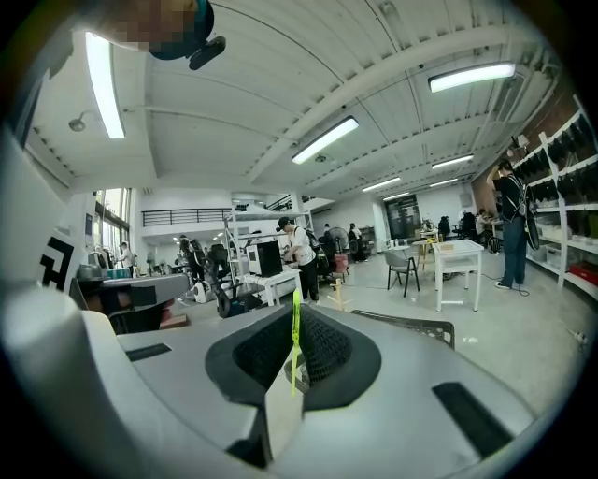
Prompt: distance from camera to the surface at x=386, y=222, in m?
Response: about 5.137 meters

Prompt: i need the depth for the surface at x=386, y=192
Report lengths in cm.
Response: about 489.1 centimeters

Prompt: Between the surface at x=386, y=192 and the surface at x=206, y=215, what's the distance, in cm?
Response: about 915.2 centimeters

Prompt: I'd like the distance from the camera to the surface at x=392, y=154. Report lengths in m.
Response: about 2.733 meters

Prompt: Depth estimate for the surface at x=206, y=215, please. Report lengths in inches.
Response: about 285.5 inches

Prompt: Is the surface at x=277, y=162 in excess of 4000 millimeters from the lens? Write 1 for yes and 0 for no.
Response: 0

